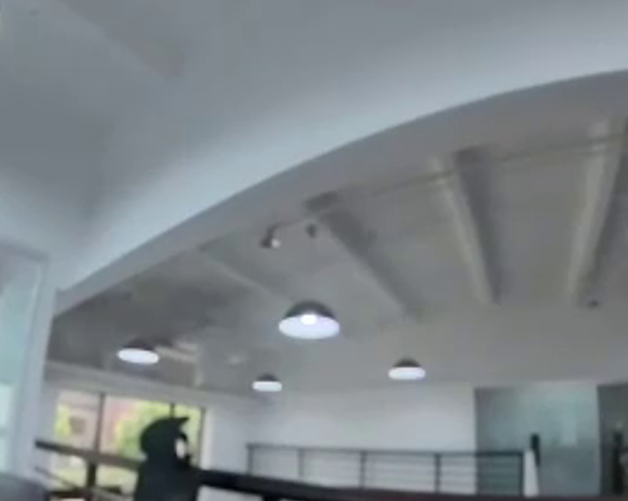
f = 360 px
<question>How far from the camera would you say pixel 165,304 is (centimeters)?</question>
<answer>576 cm.</answer>
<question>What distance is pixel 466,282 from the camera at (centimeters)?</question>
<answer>549 cm.</answer>
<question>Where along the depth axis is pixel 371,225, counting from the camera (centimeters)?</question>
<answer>451 cm.</answer>
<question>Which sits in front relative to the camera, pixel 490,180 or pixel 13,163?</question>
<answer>Pixel 13,163.</answer>
